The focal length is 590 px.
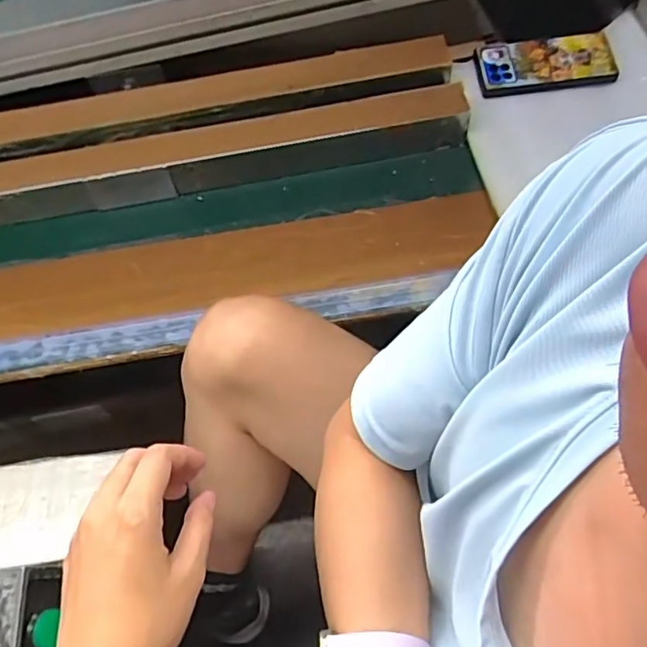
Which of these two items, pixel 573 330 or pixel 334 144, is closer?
pixel 573 330

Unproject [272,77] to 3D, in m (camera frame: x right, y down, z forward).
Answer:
(-0.061, -0.293, 0.700)

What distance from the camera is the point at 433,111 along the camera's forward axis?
0.647 metres

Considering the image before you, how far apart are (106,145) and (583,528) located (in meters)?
0.639

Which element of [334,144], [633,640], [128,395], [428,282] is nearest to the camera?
[633,640]

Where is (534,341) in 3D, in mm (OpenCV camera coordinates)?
(95, 8, 263)

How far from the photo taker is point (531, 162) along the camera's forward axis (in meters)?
0.656

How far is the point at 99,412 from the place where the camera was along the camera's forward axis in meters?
0.918

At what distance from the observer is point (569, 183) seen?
259mm

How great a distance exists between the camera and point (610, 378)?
0.749ft

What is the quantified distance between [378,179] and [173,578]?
492mm

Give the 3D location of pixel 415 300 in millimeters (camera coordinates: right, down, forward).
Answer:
(93, -23, 592)

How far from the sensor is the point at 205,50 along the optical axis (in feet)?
2.301

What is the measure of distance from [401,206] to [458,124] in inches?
4.42

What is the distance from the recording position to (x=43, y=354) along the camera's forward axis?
602mm

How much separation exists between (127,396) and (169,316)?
352mm

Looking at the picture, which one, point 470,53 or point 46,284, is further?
point 470,53

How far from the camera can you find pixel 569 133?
0.663 m

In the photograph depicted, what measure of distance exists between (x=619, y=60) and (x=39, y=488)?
0.792 metres

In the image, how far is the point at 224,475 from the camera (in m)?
0.583

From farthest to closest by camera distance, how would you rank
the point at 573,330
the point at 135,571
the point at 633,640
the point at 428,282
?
the point at 428,282
the point at 135,571
the point at 573,330
the point at 633,640

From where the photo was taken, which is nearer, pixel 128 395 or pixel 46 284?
pixel 46 284

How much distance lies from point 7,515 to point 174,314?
0.266 m
